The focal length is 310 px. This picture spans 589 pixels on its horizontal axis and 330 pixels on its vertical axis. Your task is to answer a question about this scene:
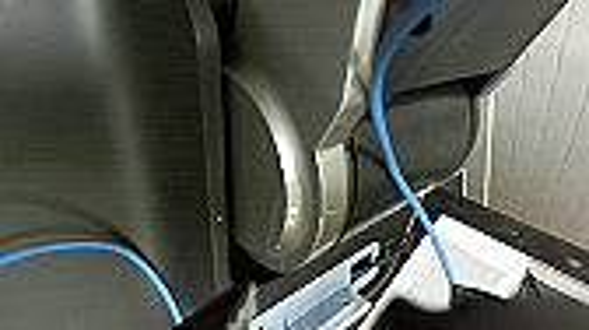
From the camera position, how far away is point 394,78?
116mm

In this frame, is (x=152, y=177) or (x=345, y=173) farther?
(x=152, y=177)

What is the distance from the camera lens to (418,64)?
117 millimetres

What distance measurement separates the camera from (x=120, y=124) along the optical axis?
15.6cm

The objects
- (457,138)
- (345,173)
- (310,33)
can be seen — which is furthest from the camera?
(457,138)

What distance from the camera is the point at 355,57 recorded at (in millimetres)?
106

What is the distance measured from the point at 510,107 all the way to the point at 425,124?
1.14 metres

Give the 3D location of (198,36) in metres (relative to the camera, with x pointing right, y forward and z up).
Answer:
(-0.039, 0.132, 0.057)

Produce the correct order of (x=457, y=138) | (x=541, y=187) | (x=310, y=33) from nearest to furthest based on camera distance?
1. (x=310, y=33)
2. (x=457, y=138)
3. (x=541, y=187)

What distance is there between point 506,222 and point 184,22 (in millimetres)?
839

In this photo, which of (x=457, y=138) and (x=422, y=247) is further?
(x=422, y=247)

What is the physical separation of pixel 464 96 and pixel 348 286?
0.728 feet

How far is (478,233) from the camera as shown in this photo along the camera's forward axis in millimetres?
756

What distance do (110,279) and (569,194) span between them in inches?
59.74

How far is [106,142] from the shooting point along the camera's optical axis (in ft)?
0.51

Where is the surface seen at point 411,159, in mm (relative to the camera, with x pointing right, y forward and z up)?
(65, 169, 8)

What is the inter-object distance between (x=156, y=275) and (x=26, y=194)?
0.261 feet

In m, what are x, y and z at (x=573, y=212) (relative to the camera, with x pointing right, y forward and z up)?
(1.105, 1.221, -0.151)

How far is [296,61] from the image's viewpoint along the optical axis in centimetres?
12.1

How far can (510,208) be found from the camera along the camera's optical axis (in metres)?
1.46

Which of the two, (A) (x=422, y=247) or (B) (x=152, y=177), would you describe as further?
(A) (x=422, y=247)

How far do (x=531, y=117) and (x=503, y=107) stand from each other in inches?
3.53

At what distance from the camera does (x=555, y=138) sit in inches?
40.86
